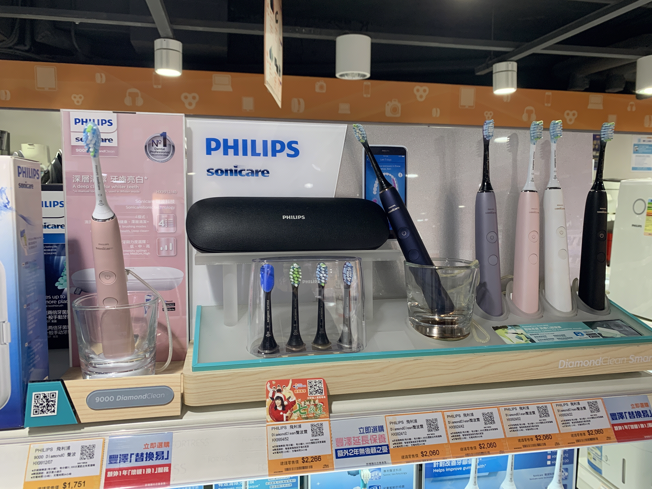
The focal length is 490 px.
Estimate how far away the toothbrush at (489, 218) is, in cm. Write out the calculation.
Edge pixels: (484, 122), (495, 316)
Actual size parallel to the image plane ≈ 24.5 cm
Apparent size = √((495 - 484)² + (316 - 122)²) = 194 px
Distance = focal length · actual size / apparent size = 490 · 24.5 / 194 = 61.9 cm
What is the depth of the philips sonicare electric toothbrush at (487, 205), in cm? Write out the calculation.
Edge pixels: (485, 121), (495, 316)
Actual size parallel to the image plane ≈ 24.7 cm
Apparent size = √((495 - 485)² + (316 - 121)²) = 195 px
Distance = focal length · actual size / apparent size = 490 · 24.7 / 195 = 62.1 cm
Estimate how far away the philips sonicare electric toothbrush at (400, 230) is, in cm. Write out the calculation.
Edge pixels: (353, 124), (446, 314)
Actual size parallel to the image plane ≈ 25.6 cm
Apparent size = √((446 - 353)² + (314 - 124)²) = 212 px
Distance = focal length · actual size / apparent size = 490 · 25.6 / 212 = 59.2 cm
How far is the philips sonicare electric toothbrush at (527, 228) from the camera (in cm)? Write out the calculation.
Edge pixels: (533, 121), (524, 313)
Actual size parallel to the image plane ≈ 24.6 cm
Apparent size = √((533 - 524)² + (313 - 121)²) = 192 px
Distance = focal length · actual size / apparent size = 490 · 24.6 / 192 = 62.8 cm
